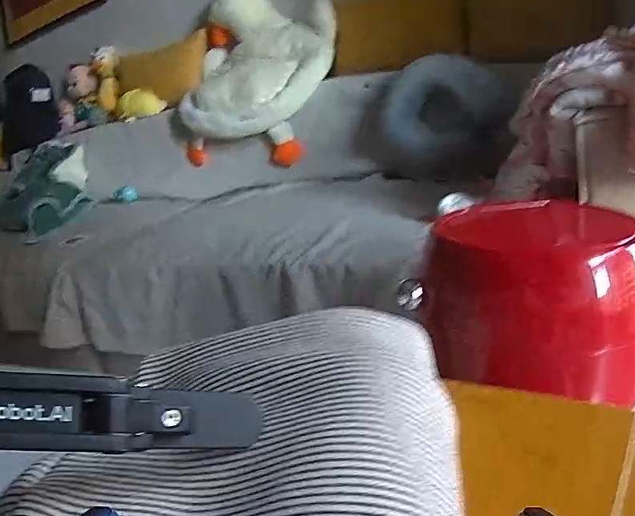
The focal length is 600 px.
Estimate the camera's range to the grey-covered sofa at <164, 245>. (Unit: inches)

approx. 47.1 inches

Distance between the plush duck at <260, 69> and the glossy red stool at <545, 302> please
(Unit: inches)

approx. 52.1 inches

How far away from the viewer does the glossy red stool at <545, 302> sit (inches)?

approx. 19.2 inches

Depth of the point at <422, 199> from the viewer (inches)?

approx. 46.3 inches

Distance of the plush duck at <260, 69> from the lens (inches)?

approx. 64.1 inches

